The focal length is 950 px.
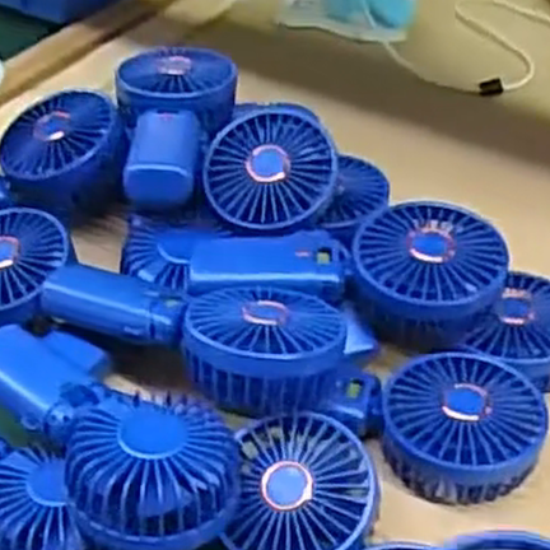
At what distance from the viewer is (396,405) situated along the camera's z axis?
0.53m

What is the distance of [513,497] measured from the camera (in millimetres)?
528

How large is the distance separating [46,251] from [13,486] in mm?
171

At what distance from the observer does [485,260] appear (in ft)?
1.84

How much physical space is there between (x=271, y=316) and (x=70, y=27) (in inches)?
22.66

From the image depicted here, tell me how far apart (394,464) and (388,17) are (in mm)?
573

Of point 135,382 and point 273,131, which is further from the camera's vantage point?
point 273,131

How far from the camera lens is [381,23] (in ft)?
3.17

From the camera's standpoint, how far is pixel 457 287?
54.9cm

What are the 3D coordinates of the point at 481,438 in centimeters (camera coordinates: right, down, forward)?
(11.0, 8.8, 51.3)

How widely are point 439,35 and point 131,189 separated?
0.48 m

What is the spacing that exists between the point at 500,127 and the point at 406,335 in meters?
0.34

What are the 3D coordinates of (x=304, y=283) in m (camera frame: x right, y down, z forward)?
(0.017, 0.005, 0.558)

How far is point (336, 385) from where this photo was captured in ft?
1.79

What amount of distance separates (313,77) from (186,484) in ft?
1.68

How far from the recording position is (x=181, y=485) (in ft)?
1.44

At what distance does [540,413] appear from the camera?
52.5cm

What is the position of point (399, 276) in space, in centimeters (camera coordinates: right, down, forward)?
(7.0, 0.2, 55.0)

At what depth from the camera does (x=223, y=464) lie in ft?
1.51

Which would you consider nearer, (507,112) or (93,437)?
(93,437)

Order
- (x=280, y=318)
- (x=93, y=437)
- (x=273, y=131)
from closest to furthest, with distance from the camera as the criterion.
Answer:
(x=93, y=437) < (x=280, y=318) < (x=273, y=131)

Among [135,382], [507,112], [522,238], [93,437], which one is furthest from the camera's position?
[507,112]
